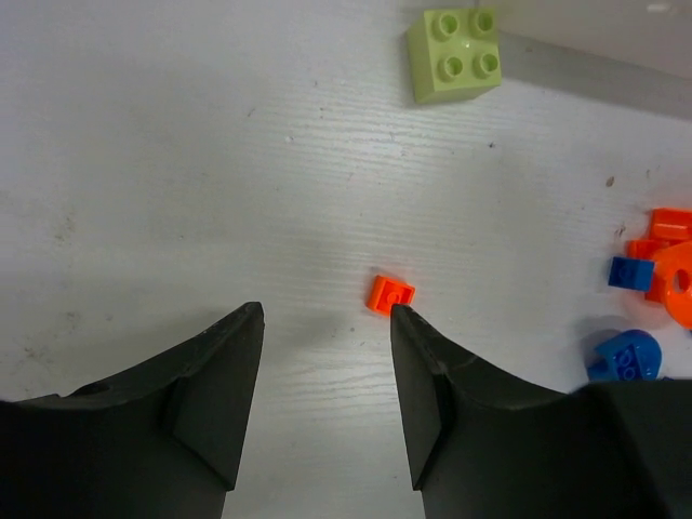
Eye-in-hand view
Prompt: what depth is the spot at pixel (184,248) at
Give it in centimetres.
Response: ~16.9 centimetres

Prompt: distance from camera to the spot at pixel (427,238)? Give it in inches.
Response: ~7.6 inches

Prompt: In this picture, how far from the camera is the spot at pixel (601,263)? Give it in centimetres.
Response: ~21.8 centimetres

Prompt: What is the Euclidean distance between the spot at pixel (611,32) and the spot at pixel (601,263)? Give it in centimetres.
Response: ~10.7 centimetres

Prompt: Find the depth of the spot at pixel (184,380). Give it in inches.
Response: ~3.1 inches

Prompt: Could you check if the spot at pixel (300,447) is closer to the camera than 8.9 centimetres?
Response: no

